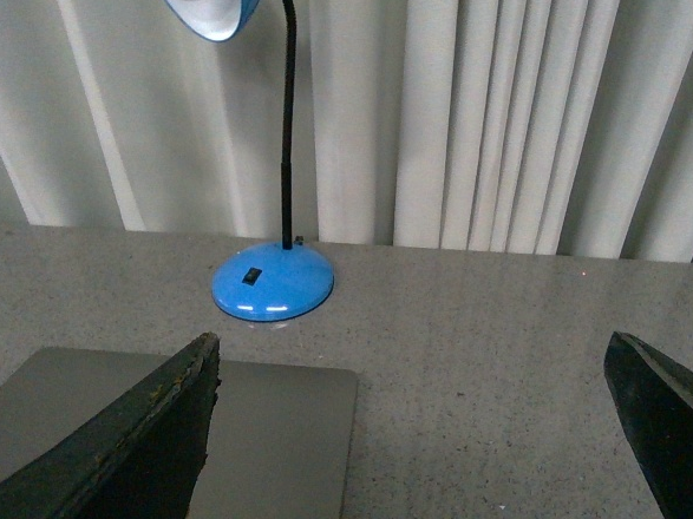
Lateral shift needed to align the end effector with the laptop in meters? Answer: 0.077 metres to the left
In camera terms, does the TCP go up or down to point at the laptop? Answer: down
